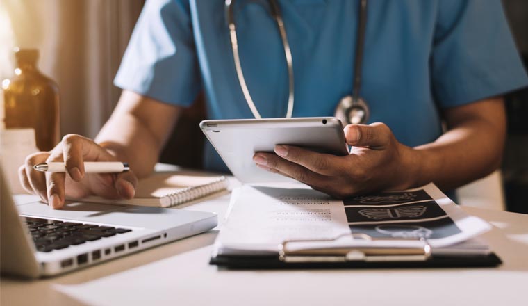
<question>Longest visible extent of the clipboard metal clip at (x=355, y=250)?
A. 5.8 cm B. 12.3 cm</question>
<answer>B.</answer>
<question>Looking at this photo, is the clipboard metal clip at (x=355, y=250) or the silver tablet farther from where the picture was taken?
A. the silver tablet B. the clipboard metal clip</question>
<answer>A.</answer>
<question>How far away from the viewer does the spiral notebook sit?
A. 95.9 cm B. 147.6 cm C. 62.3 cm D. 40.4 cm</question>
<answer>A.</answer>
